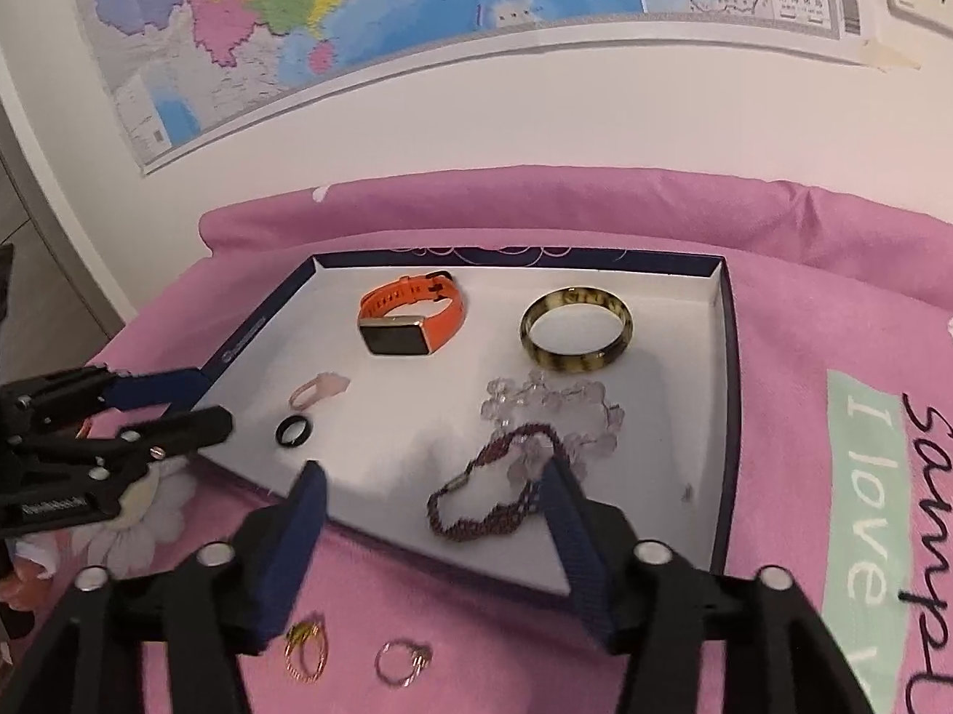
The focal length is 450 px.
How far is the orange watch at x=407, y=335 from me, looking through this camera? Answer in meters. 0.251 m.
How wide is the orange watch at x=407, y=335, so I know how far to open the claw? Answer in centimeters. 6.3 cm.
